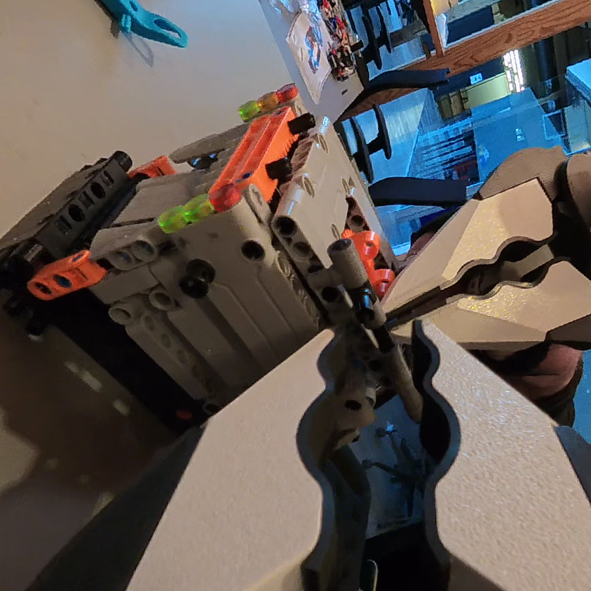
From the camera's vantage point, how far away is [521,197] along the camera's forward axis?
7.88 inches

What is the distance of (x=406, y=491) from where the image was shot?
316.1cm

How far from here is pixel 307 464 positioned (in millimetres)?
84

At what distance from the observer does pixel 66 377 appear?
0.189m

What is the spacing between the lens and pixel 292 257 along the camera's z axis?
0.468 ft

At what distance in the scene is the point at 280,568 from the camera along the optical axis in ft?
0.210

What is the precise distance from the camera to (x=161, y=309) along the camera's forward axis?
155 mm

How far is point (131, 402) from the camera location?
8.24 inches

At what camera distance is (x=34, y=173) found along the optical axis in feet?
0.689
